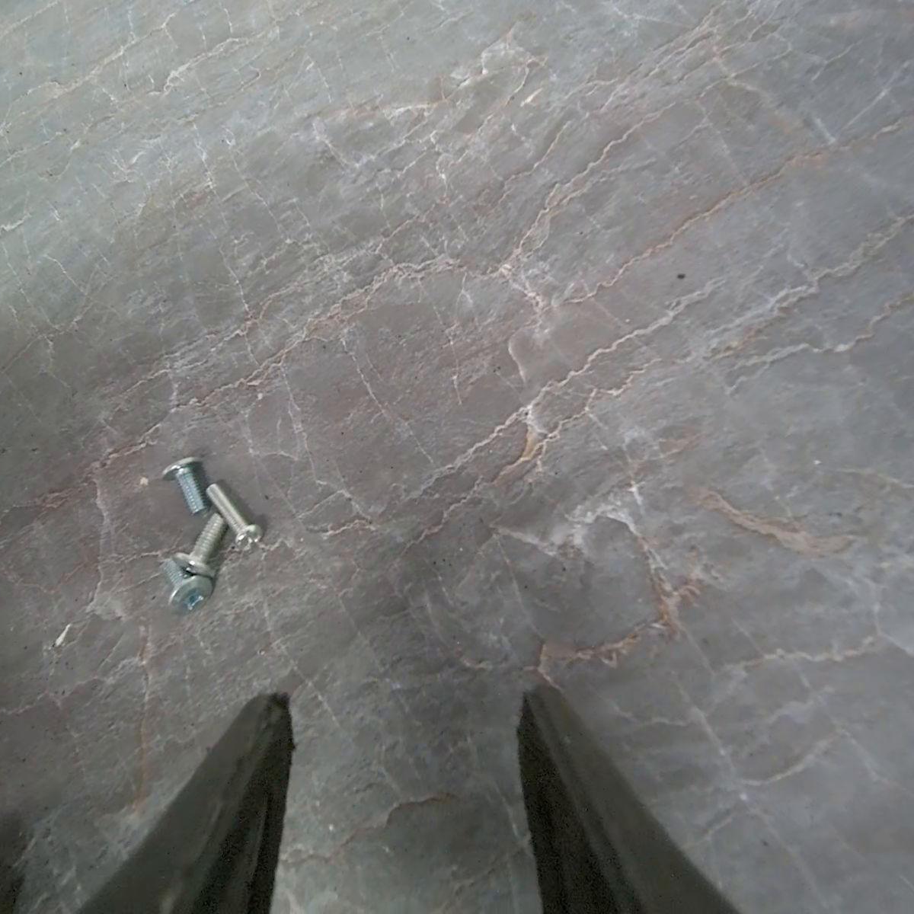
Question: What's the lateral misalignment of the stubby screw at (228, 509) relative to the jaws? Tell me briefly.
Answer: My estimate is 52 mm left.

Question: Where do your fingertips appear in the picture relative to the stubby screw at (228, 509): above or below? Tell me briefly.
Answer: In the picture, the fingertips are below the stubby screw at (228, 509).

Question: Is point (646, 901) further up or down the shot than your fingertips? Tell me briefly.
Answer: In the shot, point (646, 901) appears further down.

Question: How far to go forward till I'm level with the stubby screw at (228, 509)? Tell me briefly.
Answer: 63 mm ahead.

